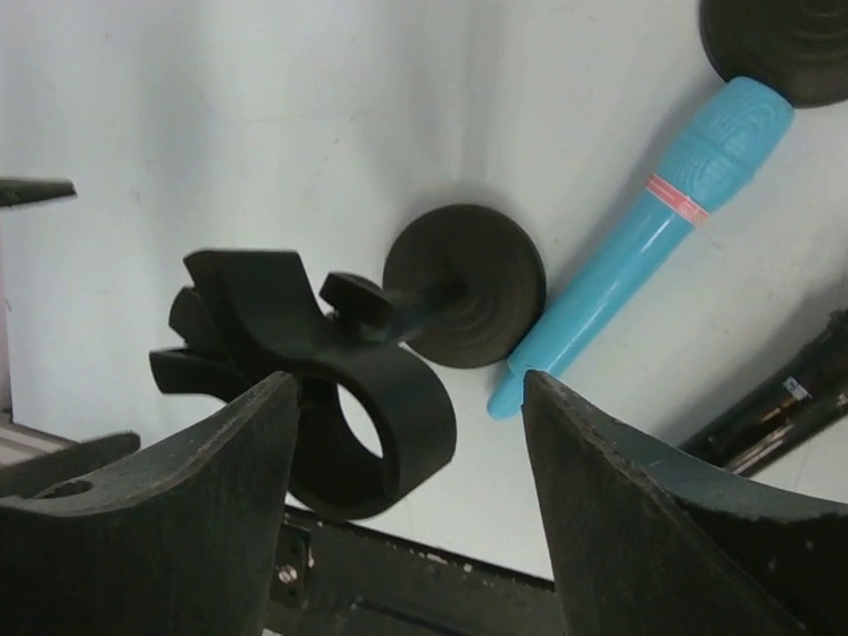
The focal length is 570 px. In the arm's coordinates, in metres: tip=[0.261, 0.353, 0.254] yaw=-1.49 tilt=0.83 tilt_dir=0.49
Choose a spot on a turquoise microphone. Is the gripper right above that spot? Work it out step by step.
Turquoise microphone: at (721, 149)
Spot straight below the gripper: (550, 302)
Gap right in the image ~ 0.085 m
Gap up in the image ~ 0.083 m
Image right, in the arm's axes = (cos(yaw), sin(yaw)) = (cos(-1.49), sin(-1.49)) = (0.081, -0.997)
Image up, in the arm's axes = (-sin(yaw), cos(yaw)) = (0.997, 0.081)
Move = gap right * image right + gap up * image up = 0.085 * (0.081, -0.997) + 0.083 * (0.997, 0.081) = (0.090, -0.078) m
New position = tip + move = (0.261, 0.353) + (0.090, -0.078) = (0.351, 0.275) m
Distance to move = sqrt(0.090**2 + (-0.078)**2) = 0.119 m
Lined up (within 0.02 m)? 0.119 >= 0.02, so no
